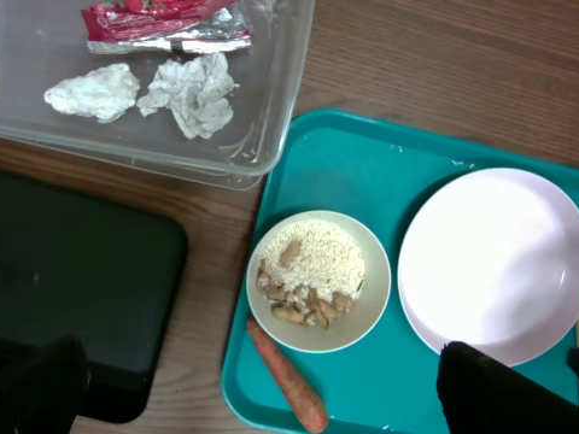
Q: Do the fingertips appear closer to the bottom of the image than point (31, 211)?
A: yes
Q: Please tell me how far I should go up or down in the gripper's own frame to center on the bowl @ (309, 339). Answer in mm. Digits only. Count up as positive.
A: -171
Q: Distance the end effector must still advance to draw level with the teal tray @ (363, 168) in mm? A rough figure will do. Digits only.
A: 275
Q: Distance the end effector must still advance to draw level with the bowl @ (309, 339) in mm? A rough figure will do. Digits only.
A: 187
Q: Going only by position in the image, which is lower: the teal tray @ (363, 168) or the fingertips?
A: the fingertips
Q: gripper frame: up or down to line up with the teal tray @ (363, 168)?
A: down
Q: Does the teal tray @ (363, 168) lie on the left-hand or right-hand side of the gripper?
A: right
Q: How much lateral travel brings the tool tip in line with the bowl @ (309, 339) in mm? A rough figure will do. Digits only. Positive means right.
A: 39
